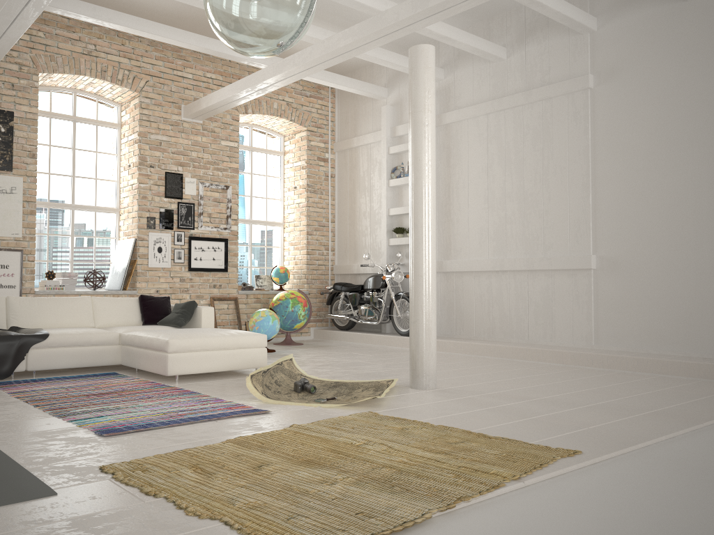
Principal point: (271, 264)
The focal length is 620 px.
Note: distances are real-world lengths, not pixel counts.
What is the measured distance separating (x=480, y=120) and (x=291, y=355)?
16.5 ft

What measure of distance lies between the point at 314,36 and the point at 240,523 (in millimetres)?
6860

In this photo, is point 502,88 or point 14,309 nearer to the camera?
point 14,309

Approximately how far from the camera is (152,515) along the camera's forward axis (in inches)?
95.8

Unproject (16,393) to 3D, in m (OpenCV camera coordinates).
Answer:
(-2.11, 1.08, 5.15)

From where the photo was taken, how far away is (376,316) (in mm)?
9843

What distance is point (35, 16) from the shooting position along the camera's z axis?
19.6 feet

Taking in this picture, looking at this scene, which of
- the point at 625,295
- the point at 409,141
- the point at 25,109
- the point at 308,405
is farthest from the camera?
the point at 25,109

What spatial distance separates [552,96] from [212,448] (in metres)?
6.86

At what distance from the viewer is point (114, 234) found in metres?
9.53

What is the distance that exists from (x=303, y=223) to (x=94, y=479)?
841cm

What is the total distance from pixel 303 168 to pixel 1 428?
7954mm

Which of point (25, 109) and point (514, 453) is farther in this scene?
point (25, 109)

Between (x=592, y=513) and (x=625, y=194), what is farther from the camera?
(x=625, y=194)

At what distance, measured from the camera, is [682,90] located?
22.7 feet

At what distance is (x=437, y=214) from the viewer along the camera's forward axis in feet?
31.3

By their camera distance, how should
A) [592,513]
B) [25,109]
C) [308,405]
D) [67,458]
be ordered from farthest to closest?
1. [25,109]
2. [308,405]
3. [67,458]
4. [592,513]

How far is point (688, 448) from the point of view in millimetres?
3583

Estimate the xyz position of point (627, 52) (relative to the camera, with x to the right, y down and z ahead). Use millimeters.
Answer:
(4232, -2520, 7392)

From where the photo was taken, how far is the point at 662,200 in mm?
7045

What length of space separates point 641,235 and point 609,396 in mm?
2838

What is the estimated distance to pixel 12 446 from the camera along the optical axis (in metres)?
3.46

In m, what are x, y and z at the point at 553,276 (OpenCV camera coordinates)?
(3.64, 0.15, 8.02)
